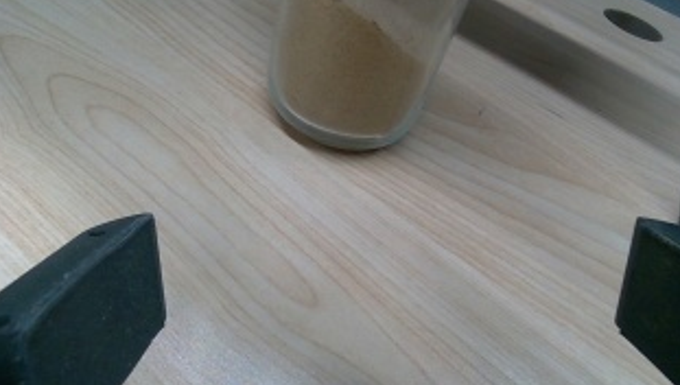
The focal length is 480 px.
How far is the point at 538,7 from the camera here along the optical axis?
10.49 inches

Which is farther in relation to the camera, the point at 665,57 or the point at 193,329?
the point at 665,57

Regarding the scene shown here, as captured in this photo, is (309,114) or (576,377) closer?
(576,377)

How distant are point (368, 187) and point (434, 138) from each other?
0.119 ft

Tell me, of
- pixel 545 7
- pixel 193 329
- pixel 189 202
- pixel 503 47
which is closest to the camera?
pixel 193 329

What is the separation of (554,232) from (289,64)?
88 mm

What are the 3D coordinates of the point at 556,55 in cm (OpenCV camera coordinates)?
(10.3, -6.5, 22.5)

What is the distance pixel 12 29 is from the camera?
141 millimetres

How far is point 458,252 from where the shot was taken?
4.81 inches

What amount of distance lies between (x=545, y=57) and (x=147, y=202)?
0.624 feet

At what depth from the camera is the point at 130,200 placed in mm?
109

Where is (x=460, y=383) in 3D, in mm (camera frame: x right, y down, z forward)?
(25, 39, 97)

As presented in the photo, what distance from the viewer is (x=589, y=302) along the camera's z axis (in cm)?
12.1

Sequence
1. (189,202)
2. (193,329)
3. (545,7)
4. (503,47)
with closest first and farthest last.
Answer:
1. (193,329)
2. (189,202)
3. (503,47)
4. (545,7)

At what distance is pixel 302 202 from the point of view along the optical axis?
0.121 m

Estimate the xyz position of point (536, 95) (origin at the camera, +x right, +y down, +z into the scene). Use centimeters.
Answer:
(8.1, -4.0, 19.3)

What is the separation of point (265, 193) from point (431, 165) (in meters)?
0.053

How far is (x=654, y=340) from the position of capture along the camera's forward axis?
6.4 centimetres

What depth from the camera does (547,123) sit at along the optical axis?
7.03 inches

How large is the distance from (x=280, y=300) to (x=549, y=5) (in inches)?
10.05

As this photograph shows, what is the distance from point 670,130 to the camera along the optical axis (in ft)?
0.662

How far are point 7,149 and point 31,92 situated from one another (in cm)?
2.2

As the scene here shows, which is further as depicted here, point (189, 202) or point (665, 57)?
point (665, 57)
